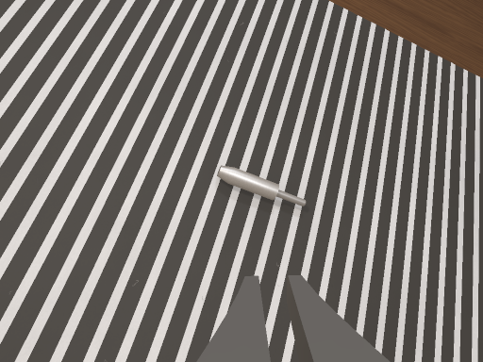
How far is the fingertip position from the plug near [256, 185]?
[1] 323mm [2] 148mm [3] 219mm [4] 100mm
4

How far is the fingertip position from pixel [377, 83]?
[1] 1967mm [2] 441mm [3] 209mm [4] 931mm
3

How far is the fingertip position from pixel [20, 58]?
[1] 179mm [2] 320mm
1

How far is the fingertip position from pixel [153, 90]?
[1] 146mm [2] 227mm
1

